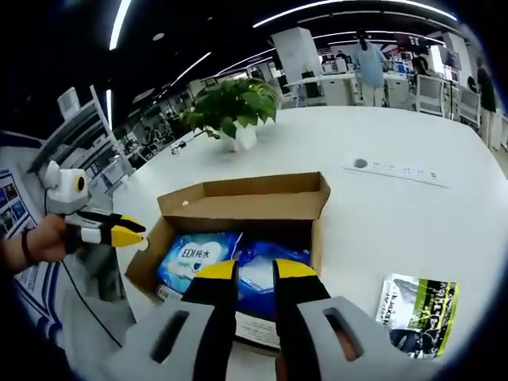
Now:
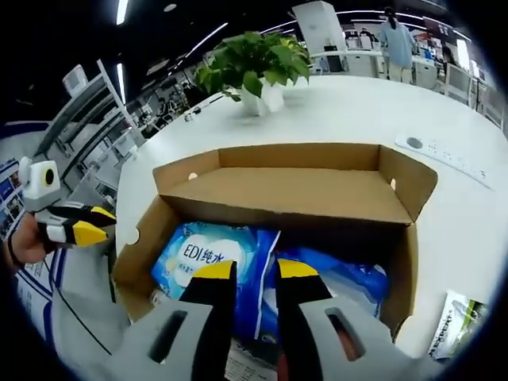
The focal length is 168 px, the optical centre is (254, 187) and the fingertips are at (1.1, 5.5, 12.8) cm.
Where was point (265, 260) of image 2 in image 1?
[232, 251]
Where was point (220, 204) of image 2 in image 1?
[206, 218]
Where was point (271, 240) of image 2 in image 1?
[237, 237]
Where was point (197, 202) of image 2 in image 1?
[190, 218]
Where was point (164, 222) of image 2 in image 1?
[166, 235]
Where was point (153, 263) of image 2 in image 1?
[158, 265]
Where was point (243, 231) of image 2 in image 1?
[221, 235]
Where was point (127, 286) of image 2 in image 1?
[137, 283]
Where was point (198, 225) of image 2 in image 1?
[191, 236]
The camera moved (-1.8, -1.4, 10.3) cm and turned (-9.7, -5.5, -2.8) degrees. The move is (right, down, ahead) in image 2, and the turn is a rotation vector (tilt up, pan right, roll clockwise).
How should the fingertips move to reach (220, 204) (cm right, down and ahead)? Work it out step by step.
Match in image 1: (206, 218)
Lens distortion: too large to triangulate
Depth ≈ 15.6 cm
Right of the camera = (x - centre x) · depth / focal length = (220 - 254) · 15.6 / 168 = -3.2 cm
Down from the camera = (y - centre y) · depth / focal length = (204 - 187) · 15.6 / 168 = 1.6 cm
From the fingertips = (right, down, depth) - fingertips = (-3.2, 1.6, 15.6) - (1.1, 5.5, 12.8) = (-4.3, -3.9, 2.8) cm
Between the fingers? no
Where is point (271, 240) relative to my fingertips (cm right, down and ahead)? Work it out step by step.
Match in image 1: (237, 237)
Lens distortion: small
Without the rotation = (237, 237) rotated by (9.7, 5.5, 2.8) degrees = (252, 207)
Shift in y = 207 - 240 = -33 px
Pixels from centre = 207 - 187 = 20 px
Depth = (focal length · move down - pixels from centre · move ahead) / shift = (168 · (-1.4) - 20 · 10.3) / (-33) = (-235.2 - 206) / (-33) = -441.2 / (-33) = 13.4 cm
Right of the camera ≈ 1.4 cm
Down from the camera ≈ 4.4 cm
From the fingertips = (right, down, depth) - fingertips = (1.4, 4.4, 13.4) - (1.1, 5.5, 12.8) = (0.3, -1.1, 0.6) cm
Between the fingers? maybe
